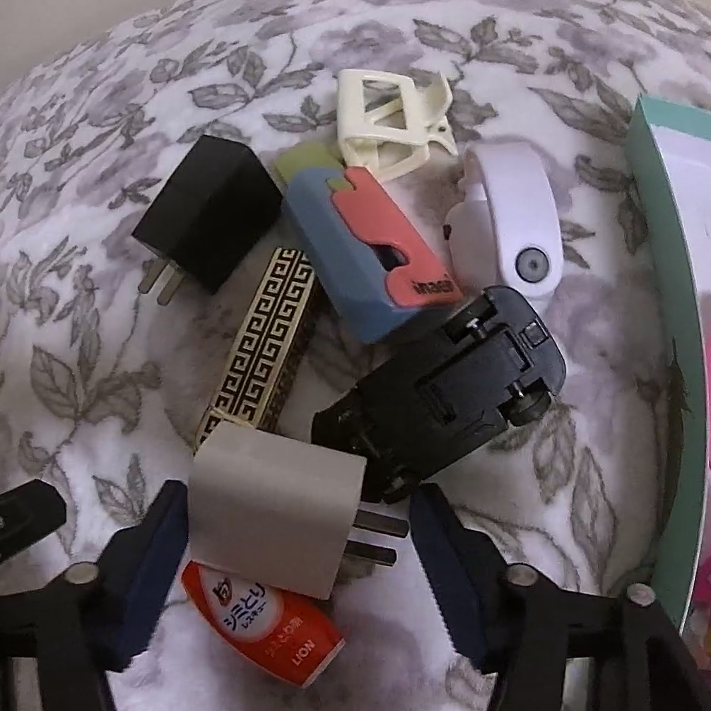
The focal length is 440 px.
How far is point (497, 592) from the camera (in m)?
0.070
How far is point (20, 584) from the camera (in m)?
0.163
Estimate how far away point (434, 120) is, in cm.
14.2
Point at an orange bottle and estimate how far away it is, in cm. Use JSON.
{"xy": [265, 625], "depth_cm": 10.6}
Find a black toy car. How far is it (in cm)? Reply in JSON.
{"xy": [445, 399], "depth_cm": 10.6}
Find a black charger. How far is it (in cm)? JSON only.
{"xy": [208, 215], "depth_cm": 14.7}
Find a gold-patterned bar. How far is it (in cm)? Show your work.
Location: (265, 346)
Opposite edges: (234, 340), (297, 367)
Size in the image = √((297 − 234)² + (367 − 340)²) = 69 px
Physical size ≈ 2.3 cm
Distance from the camera = focal length × physical size / size in the image = 440 × 2.3 / 69 = 14.7 cm
